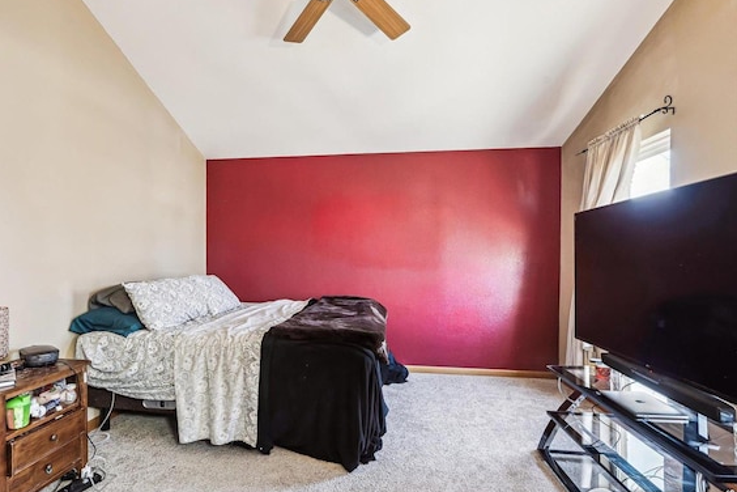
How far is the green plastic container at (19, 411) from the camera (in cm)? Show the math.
Edge pixels: (18, 395), (18, 429)
Real size: about 14.9 cm
Apparent size = 429 - 395 = 34 px
Focal length: about 370 px
Distance from the camera = focal length * real size / apparent size = 370 * 14.9 / 34 = 162.1 cm
